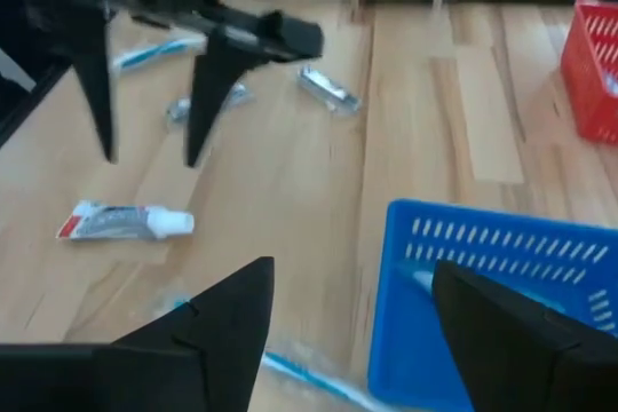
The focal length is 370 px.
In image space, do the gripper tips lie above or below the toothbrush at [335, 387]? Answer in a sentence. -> In the photo, the gripper tips are above the toothbrush at [335, 387].
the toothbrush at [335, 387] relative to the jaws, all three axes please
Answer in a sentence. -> The gripper-frame move from the fingertips to the toothbrush at [335, 387] is 0.005 metres left, 0.117 metres down and 0.068 metres forward.
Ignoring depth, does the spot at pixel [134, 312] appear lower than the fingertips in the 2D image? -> Yes.
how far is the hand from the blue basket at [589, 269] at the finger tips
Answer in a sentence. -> The straight-line distance between the gripper tips and the blue basket at [589, 269] is 0.204 metres.
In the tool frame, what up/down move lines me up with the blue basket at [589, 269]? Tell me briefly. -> It's 0.064 metres down.
